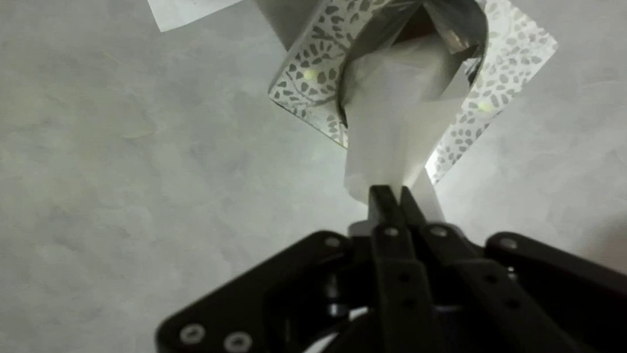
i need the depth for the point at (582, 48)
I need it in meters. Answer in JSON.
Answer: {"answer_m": 0.333}
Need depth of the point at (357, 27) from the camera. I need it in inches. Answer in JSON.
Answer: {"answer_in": 8.5}
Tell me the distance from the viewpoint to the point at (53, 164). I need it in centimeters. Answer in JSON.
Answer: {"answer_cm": 41.5}
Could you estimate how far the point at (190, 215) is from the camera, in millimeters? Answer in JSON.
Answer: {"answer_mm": 428}
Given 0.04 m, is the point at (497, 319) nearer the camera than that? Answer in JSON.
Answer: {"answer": false}
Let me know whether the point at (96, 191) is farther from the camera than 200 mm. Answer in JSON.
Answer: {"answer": true}
